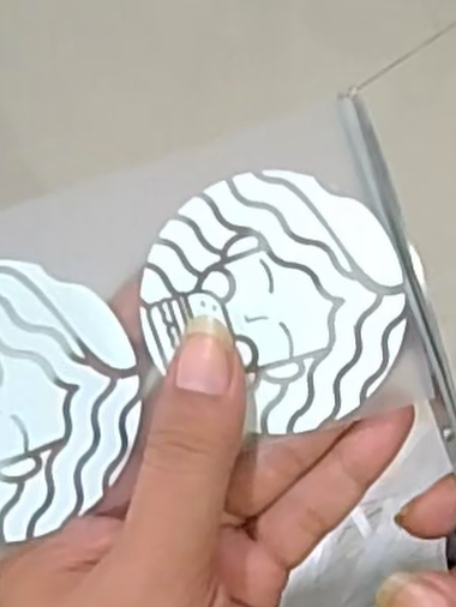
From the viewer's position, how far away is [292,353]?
0.24 meters

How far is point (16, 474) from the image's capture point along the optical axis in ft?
0.76

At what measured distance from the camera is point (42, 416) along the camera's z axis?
9.27 inches

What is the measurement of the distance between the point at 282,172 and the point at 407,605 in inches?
4.64

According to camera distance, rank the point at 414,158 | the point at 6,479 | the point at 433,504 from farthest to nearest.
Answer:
1. the point at 414,158
2. the point at 433,504
3. the point at 6,479

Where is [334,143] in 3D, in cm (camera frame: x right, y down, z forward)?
(2.7, -4.0, 22.9)

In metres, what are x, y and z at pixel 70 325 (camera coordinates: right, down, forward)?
(-0.041, 0.006, 0.240)

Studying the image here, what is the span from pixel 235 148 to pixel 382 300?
54 mm

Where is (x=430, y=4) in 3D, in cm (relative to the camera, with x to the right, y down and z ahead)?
(17.2, -25.4, 77.0)

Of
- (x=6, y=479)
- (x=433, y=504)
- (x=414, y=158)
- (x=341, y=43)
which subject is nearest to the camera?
(x=6, y=479)

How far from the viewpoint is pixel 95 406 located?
24.0cm

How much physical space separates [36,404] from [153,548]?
49 millimetres

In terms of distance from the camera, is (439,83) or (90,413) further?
(439,83)

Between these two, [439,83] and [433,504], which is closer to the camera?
[433,504]

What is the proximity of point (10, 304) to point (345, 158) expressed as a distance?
92mm

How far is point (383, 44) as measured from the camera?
76.1 cm

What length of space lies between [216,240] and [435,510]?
102 mm

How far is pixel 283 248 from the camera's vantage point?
23.6 centimetres

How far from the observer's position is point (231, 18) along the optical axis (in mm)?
788

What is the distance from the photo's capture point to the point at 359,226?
0.23 m

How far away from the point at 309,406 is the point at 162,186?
69mm

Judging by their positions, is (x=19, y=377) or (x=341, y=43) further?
(x=341, y=43)

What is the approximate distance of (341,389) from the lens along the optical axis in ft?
0.79
